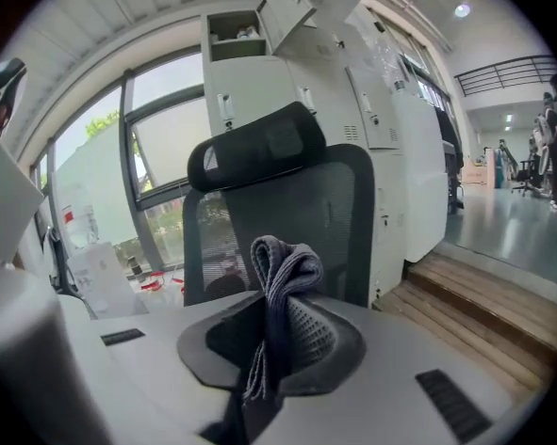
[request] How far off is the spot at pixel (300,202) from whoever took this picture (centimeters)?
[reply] That's 32.0 cm.
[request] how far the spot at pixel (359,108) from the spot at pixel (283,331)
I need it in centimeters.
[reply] Best guess: 80.0 cm.
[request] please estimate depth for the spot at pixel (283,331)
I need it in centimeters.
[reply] I'd say 9.8 cm.
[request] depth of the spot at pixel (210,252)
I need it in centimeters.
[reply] 37.4 cm or so.
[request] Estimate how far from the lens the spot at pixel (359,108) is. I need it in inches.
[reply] Maybe 19.3 in.
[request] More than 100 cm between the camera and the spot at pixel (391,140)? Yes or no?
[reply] no
